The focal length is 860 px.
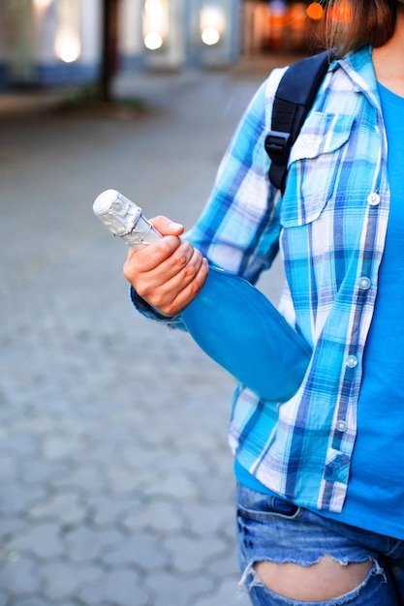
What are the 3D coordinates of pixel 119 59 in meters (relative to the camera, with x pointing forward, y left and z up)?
(31.61, 3.03, 8.96)

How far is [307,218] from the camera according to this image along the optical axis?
143cm

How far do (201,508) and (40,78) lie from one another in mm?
23031

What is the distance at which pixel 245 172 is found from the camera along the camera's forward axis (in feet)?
5.14

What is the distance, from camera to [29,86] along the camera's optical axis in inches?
947

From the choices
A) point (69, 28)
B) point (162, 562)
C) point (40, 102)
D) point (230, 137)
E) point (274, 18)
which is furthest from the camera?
point (274, 18)

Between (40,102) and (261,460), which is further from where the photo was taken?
(40,102)

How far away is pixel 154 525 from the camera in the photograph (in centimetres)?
345

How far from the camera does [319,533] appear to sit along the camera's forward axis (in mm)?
1400

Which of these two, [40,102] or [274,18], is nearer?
[40,102]

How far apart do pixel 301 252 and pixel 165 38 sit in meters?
35.4

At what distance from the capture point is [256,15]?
164ft

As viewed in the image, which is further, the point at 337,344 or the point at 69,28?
the point at 69,28

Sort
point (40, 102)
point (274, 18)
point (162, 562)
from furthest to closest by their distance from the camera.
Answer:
1. point (274, 18)
2. point (40, 102)
3. point (162, 562)

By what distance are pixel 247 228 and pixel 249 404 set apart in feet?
1.05

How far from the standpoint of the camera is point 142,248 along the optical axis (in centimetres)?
129

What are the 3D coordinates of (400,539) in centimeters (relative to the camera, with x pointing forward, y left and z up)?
(139, -32, -38)

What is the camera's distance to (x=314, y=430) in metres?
1.43

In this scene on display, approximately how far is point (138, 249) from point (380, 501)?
56cm

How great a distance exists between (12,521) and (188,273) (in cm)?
246

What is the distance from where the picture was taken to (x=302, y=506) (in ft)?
4.63

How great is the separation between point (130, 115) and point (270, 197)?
17.5m

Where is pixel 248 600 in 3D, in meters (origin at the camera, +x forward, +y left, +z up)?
(3.09, -0.17, -1.07)
